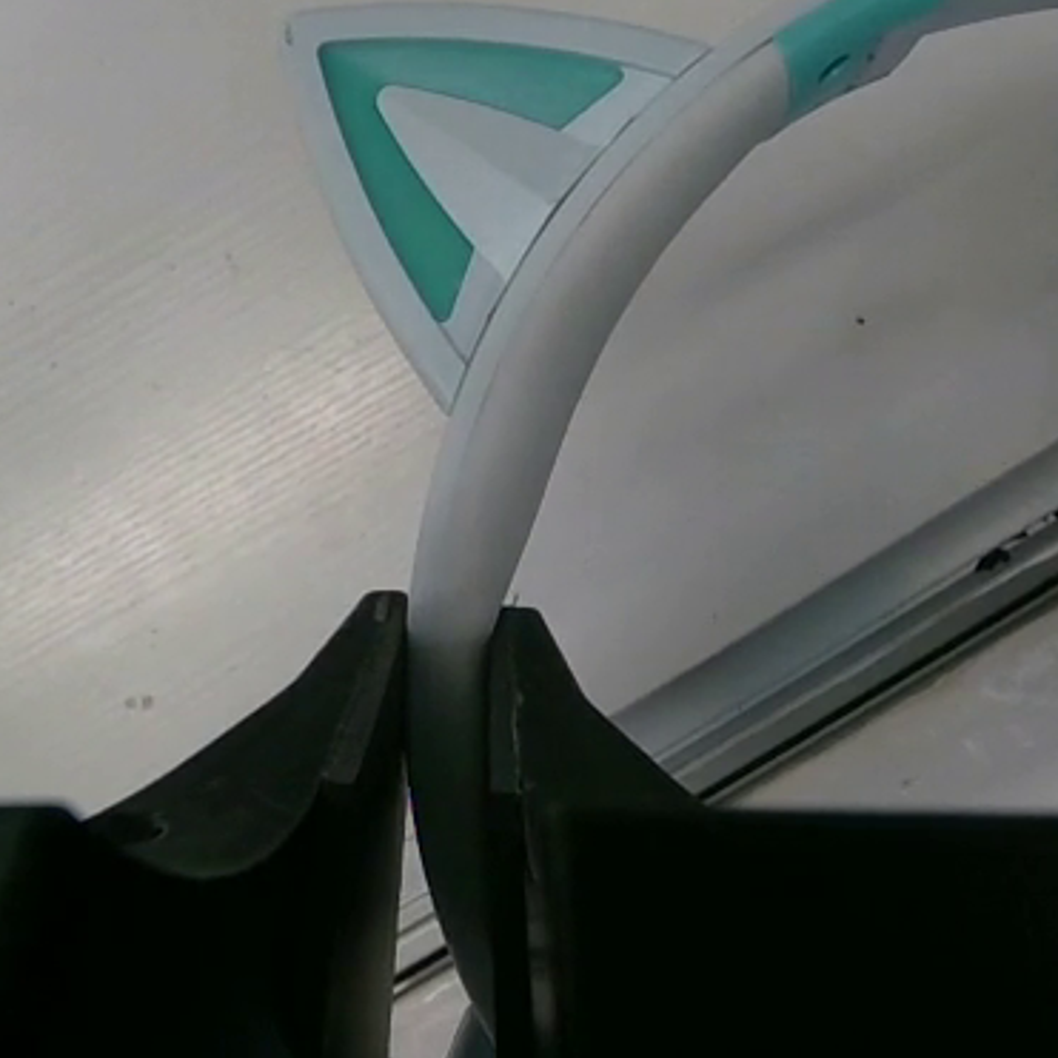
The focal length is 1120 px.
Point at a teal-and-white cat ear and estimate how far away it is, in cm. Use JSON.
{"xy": [452, 118], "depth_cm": 13.5}
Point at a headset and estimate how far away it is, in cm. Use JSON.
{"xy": [514, 161], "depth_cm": 13.4}
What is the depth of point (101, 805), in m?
0.36
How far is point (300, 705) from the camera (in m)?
0.10
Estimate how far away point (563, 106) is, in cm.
13.4
